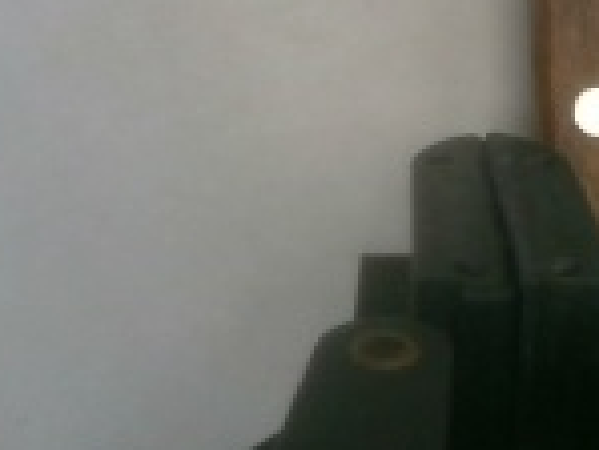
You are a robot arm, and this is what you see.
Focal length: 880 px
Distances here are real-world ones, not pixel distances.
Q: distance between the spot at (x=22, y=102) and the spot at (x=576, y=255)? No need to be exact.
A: roughly 9 cm
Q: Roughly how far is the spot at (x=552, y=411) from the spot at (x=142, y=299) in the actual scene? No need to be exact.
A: roughly 6 cm
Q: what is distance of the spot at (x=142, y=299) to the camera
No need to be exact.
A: roughly 12 cm
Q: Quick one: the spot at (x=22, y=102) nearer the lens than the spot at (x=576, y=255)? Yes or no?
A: no
